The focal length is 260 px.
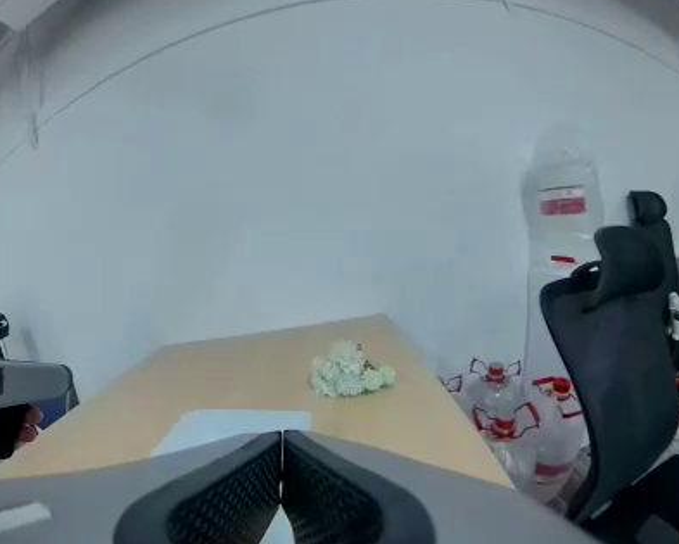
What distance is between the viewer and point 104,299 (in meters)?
0.986

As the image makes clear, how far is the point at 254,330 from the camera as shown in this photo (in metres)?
1.039

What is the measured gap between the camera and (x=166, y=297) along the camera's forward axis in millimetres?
1009

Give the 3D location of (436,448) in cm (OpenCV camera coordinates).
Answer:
(16.7, 27.5, 36.6)

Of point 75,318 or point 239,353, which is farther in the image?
point 75,318

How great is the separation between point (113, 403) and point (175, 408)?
267 mm

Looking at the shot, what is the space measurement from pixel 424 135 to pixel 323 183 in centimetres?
45.6

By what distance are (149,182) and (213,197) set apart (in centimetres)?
34.2

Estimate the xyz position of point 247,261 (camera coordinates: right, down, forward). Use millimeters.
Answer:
(-369, -47, 1022)

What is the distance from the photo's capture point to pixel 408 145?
3.370 feet

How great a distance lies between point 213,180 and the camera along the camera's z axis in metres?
0.994

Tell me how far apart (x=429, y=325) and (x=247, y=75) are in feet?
4.310

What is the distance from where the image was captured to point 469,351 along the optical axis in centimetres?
109.2

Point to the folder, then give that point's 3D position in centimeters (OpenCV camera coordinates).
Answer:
(222, 429), at (-19.2, 26.7, 36.5)

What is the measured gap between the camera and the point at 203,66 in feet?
3.130

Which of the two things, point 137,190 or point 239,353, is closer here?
point 239,353

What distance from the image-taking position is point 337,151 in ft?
3.330
